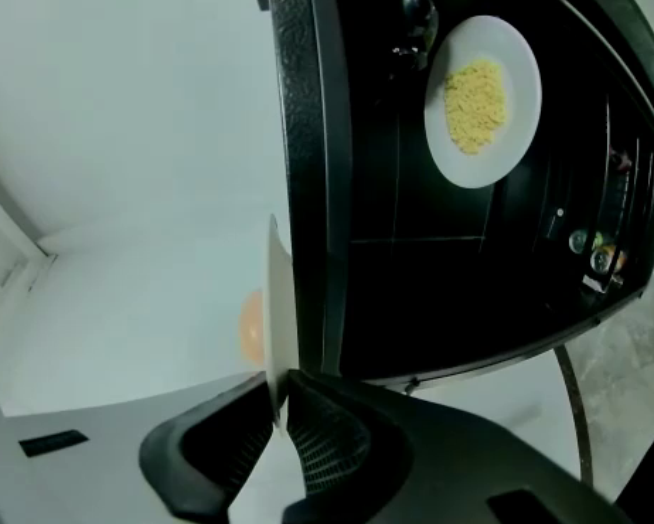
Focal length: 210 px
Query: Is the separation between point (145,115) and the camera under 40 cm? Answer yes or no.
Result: no
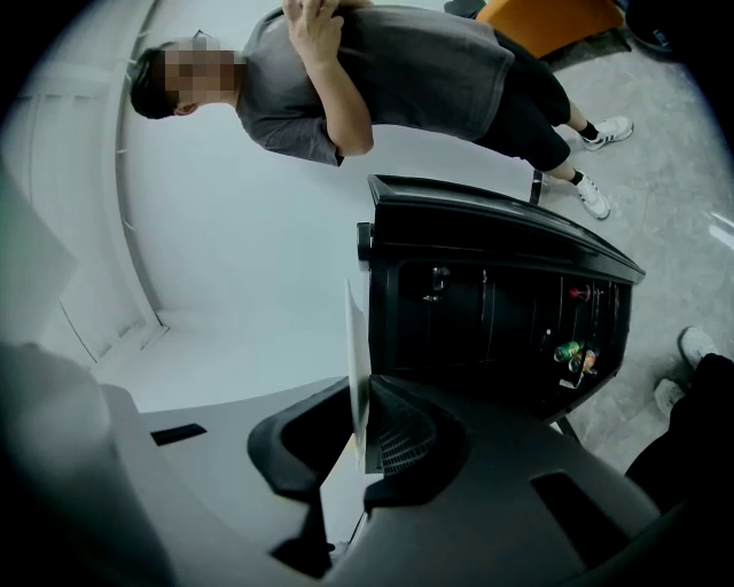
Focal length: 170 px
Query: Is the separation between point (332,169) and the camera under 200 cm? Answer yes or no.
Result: yes
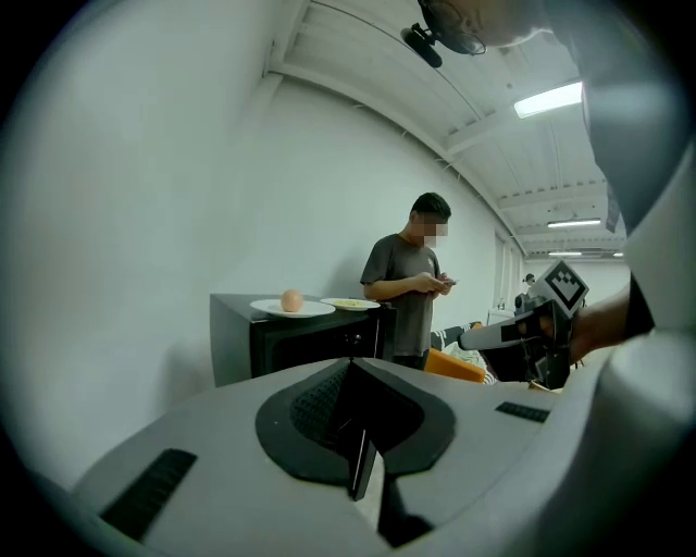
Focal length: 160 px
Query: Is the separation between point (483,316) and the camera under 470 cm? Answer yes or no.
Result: yes
